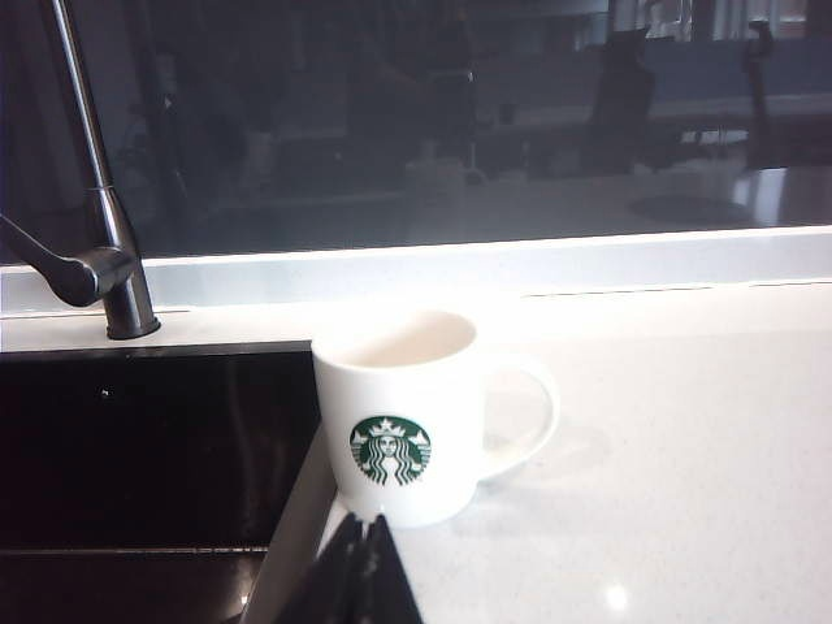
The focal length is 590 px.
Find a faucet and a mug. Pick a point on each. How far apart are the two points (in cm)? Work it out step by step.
Faucet: at (108, 272), depth ≈ 52.3 cm
Mug: at (399, 377), depth ≈ 26.0 cm
Offset in the image plane ≈ 27.4 cm
Depth offset = 52.3 - 26.0 = 26.3 cm
Distance = √(offset in the image plane² + depth offset²) = √(27.4² + 26.3²) = 38.0 cm
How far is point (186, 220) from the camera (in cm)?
63.3
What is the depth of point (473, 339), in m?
0.29
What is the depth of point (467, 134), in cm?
59.2
